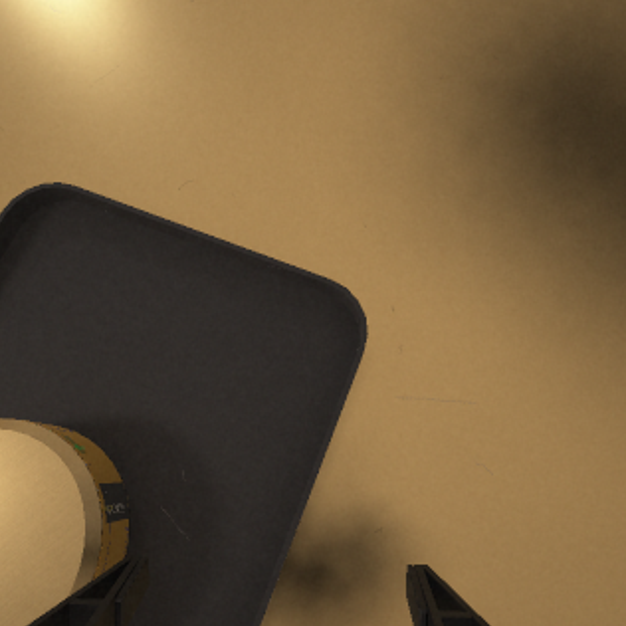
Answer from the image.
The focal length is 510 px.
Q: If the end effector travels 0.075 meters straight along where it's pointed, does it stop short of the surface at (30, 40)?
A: yes
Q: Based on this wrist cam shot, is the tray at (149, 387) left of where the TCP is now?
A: yes
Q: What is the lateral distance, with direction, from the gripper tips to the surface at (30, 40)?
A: left: 0.153 meters
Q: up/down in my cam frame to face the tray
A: up
